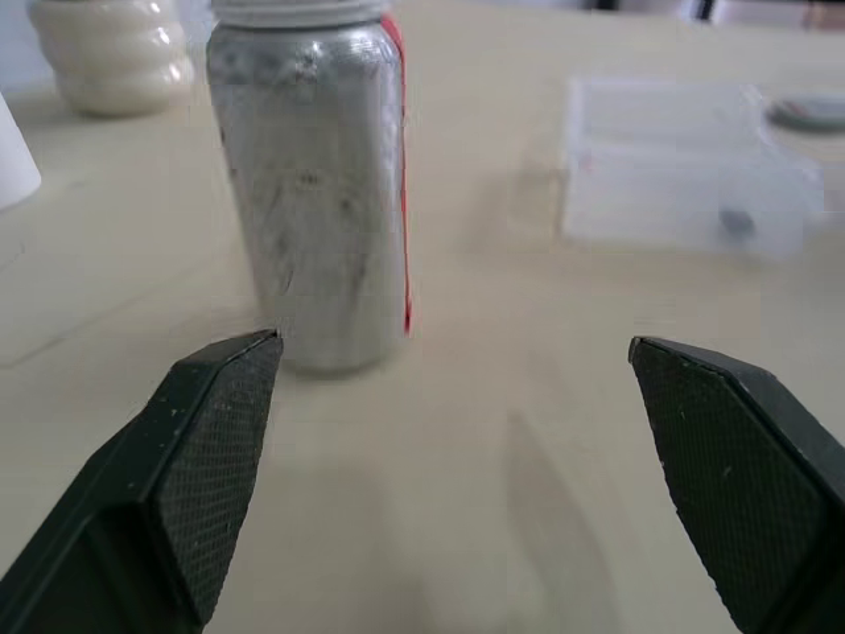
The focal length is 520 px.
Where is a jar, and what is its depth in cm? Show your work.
Location: (318, 184)
Edges: (233, 187), (406, 182)
Apparent span = √((406 - 233)² + (187 - 182)²) = 173 px
Actual span ≈ 5.1 cm
Distance from the camera = focal length · actual span / apparent span = 520 · 5.1 / 173 = 15.3 cm
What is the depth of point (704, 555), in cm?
7.6
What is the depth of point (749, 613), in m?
0.066
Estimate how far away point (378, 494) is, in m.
0.141
